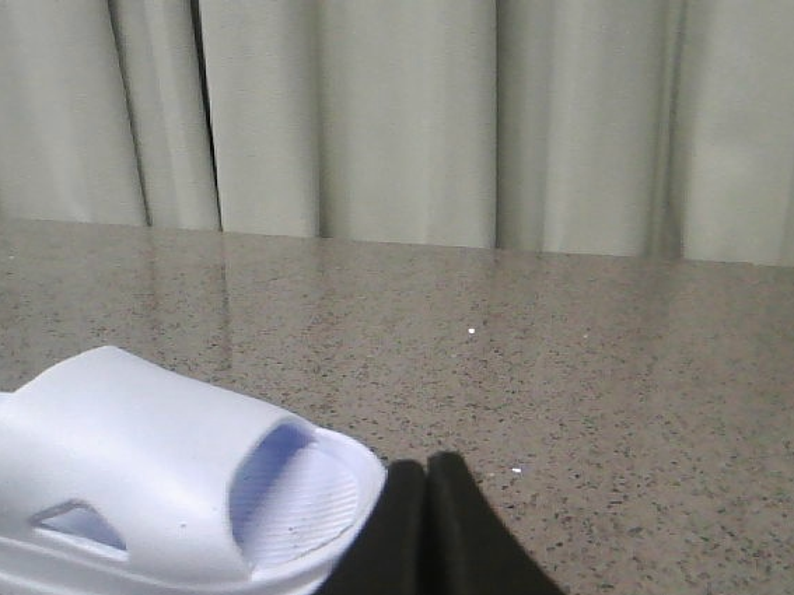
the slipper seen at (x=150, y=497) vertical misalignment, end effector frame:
down by 5.1 cm
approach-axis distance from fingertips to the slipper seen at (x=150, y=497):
7.7 cm
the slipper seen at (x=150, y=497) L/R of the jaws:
left
